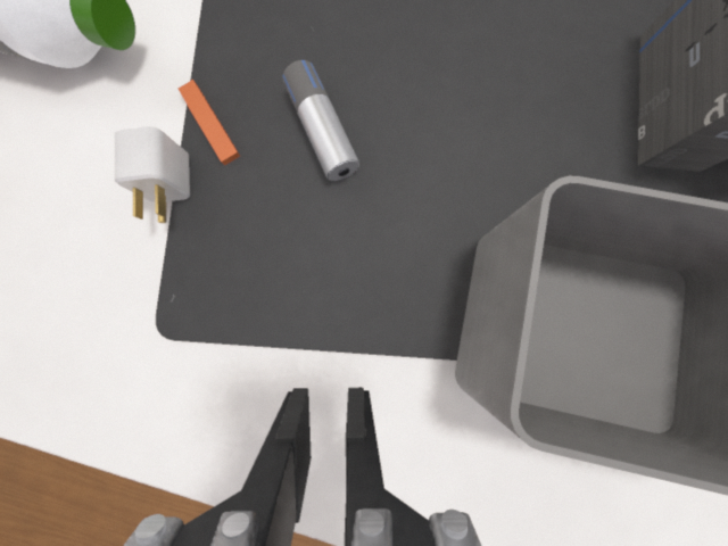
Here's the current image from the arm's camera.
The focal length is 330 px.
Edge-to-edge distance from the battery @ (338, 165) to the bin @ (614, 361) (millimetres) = 84
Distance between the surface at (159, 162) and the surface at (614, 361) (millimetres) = 270
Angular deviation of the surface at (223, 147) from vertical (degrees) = 89
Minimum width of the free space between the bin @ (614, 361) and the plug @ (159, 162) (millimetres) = 177
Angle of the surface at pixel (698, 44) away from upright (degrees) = 0
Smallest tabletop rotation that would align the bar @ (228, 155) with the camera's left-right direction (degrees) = 58
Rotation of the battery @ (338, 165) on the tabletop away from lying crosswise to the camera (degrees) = 66
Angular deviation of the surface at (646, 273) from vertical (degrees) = 90
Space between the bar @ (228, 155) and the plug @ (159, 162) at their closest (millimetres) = 15
